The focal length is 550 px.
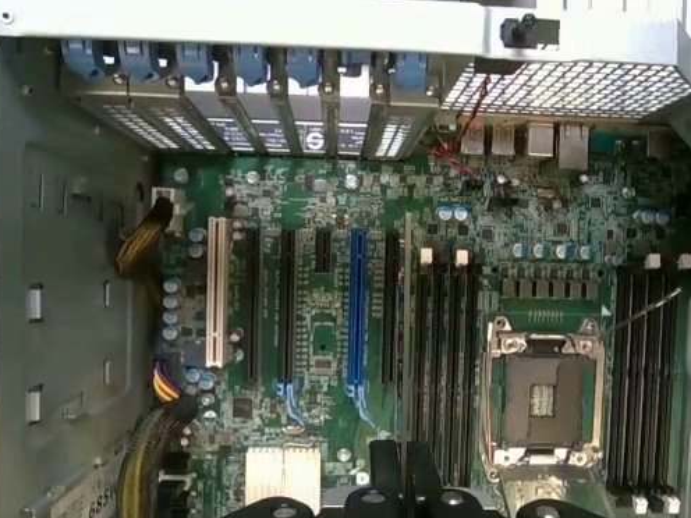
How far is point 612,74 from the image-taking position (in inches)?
8.91

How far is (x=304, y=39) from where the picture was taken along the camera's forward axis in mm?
179

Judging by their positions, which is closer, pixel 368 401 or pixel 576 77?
pixel 576 77

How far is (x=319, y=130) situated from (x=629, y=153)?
19.5 cm

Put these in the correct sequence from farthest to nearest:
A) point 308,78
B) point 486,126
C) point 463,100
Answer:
1. point 486,126
2. point 463,100
3. point 308,78

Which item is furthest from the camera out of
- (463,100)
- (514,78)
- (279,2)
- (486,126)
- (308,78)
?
(486,126)

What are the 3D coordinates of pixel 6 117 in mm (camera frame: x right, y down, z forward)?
(-113, -47, 187)

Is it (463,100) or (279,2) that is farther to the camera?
(463,100)

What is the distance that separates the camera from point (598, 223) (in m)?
0.333

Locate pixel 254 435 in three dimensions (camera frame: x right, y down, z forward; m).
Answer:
(-0.055, 0.106, 0.326)

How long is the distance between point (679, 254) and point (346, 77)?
24.4 centimetres

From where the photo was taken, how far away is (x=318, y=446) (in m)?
0.326

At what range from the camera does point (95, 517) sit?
25.9cm

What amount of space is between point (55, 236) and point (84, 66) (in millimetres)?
66

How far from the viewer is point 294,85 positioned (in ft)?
0.723

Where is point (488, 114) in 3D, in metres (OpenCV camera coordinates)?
(0.076, -0.077, 0.295)

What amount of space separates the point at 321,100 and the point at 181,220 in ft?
0.448

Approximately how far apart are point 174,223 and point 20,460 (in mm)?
151

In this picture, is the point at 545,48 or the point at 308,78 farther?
the point at 308,78

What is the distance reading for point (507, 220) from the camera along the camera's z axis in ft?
1.088

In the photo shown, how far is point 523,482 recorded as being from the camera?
32.3cm

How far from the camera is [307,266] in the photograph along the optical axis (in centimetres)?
32.9

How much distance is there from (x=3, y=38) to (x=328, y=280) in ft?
0.644
